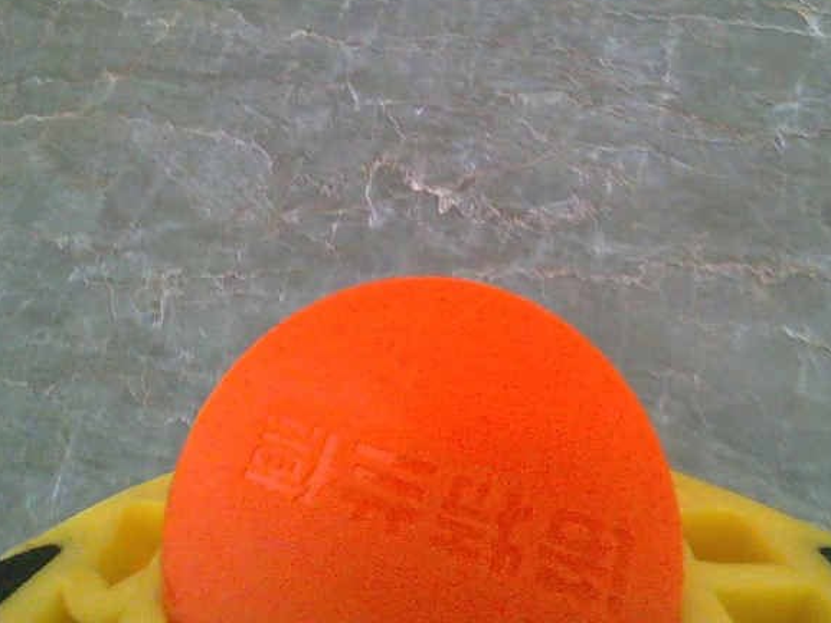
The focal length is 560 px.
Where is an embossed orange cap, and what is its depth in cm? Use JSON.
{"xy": [424, 453], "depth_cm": 5.3}
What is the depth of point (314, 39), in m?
0.24
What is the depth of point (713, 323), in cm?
16.3
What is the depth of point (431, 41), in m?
0.22
